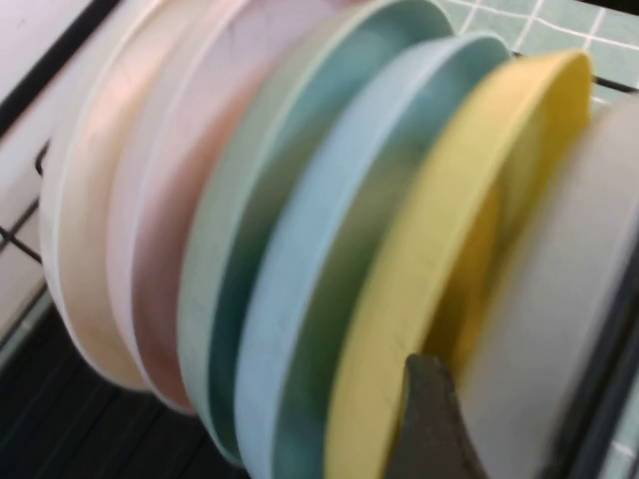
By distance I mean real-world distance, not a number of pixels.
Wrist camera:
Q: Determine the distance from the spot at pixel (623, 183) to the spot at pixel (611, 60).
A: 315 millimetres
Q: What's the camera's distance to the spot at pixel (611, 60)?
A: 419 millimetres
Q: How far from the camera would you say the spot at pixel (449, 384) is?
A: 100 millimetres
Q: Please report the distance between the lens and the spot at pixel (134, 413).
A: 340 millimetres
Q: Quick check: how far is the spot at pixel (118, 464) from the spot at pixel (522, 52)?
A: 374 millimetres
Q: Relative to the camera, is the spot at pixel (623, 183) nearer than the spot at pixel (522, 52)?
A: yes
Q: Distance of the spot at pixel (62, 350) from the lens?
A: 368 millimetres
